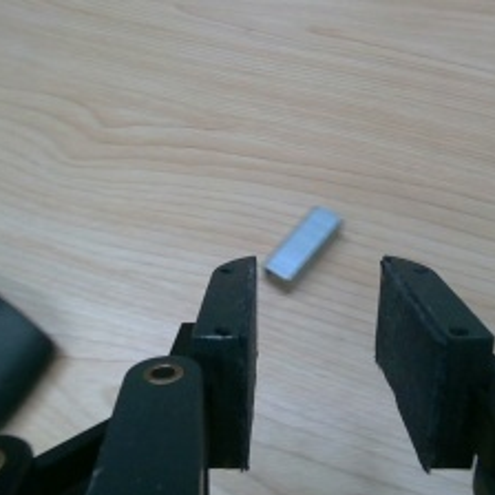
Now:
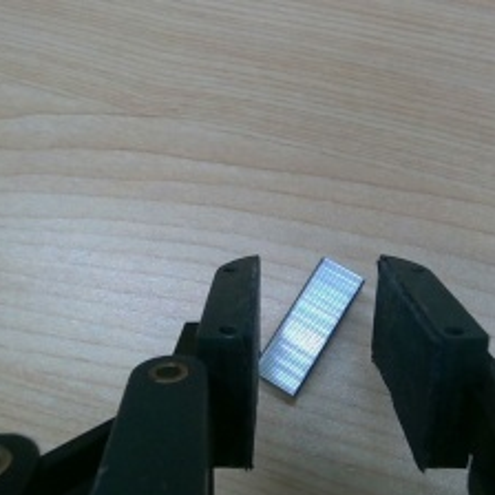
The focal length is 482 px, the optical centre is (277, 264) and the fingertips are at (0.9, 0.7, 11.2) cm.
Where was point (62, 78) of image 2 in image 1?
[157, 106]
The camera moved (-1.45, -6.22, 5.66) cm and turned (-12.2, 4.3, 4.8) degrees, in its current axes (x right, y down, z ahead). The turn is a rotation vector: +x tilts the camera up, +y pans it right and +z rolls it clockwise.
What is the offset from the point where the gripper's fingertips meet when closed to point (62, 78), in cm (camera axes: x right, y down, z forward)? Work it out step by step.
In image 1: (157, 106)
Lens distortion: small
Corrected for the turn = (157, 106) rotated by (12.2, -4.3, -4.8) degrees = (84, -10)
Disparity in y = -10 - 78 = -88 px
Pixels from centre = -10 - 264 = -274 px
Depth = (focal length * move down - pixels from centre * move ahead) / disparity = (482 * (-6.22) - (-274) * 5.66) / (-88) = (-2998.04 - (-1550.84)) / (-88) = -1447.2 / (-88) = 16.4 cm
Right of the camera = (x - centre x) * depth / focal length = (62 - 277) * 16.4 / 482 = -7.3 cm
Down from the camera = (y - centre y) * depth / focal length = (78 - 264) * 16.4 / 482 = -6.3 cm
Offset = (right, down, depth) - fingertips = (-7.3, -6.3, 16.4) - (0.9, 0.7, 11.2) = (-8.2, -7.0, 5.2) cm
If I closed now, would that point be between the fingertips? no
